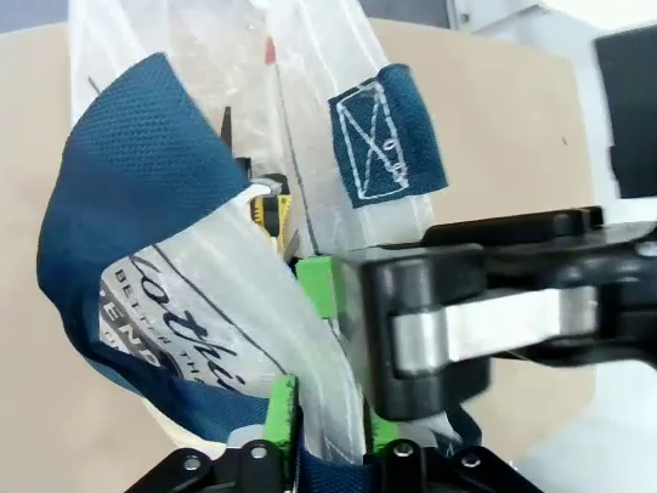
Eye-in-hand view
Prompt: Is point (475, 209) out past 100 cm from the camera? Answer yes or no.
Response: No.

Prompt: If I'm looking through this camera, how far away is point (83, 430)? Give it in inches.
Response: 13.0 in.

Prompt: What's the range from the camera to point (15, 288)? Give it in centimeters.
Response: 31.8 cm.

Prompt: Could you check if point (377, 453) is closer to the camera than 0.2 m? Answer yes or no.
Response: Yes.

